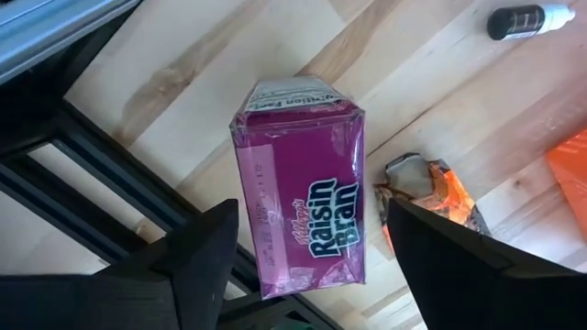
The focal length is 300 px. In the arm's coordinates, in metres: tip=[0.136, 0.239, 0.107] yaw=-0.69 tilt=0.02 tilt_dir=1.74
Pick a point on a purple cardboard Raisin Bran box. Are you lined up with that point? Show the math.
Purple cardboard Raisin Bran box: at (303, 189)
Spot straight below the gripper: (320, 214)
Offset right in the picture ≈ -0.006 m
Offset up in the picture ≈ 0.014 m
Picture right, in the arm's axes = (cos(yaw), sin(yaw)) = (cos(-0.69), sin(-0.69)) = (0.771, -0.637)
Picture up, in the arm's axes = (-sin(yaw), cos(yaw)) = (0.637, 0.771)
Move = offset right * picture right + offset up * picture up = -0.006 * (0.771, -0.637) + 0.014 * (0.637, 0.771) = (0.004, 0.015) m
Target = tip + move = (0.136, 0.239) + (0.004, 0.015) = (0.140, 0.254) m
Length of the move = sqrt(0.004^2 + 0.015^2) = 0.016 m
Lined up (within 0.02 m)? 0.016 < 0.02, so yes
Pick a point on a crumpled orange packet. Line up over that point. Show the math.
Crumpled orange packet: at (429, 197)
Spot straight below the gripper: (320, 214)
Offset right in the picture ≈ 0.083 m
Offset up in the picture ≈ -0.036 m (as if seen from straight overhead; perspective puts the point's pixel above the landing spot)
Picture right, in the arm's axes = (cos(yaw), sin(yaw)) = (cos(-0.69), sin(-0.69)) = (0.771, -0.637)
Picture up, in the arm's axes = (-sin(yaw), cos(yaw)) = (0.637, 0.771)
Move = offset right * picture right + offset up * picture up = 0.083 * (0.771, -0.637) + (-0.036) * (0.637, 0.771) = (0.041, -0.081) m
Target = tip + move = (0.136, 0.239) + (0.041, -0.081) = (0.177, 0.158) m
Length of the move = sqrt(0.041^2 + (-0.081)^2) = 0.091 m
Lined up before moving (within 0.02 m)? 0.091 >= 0.02, so no
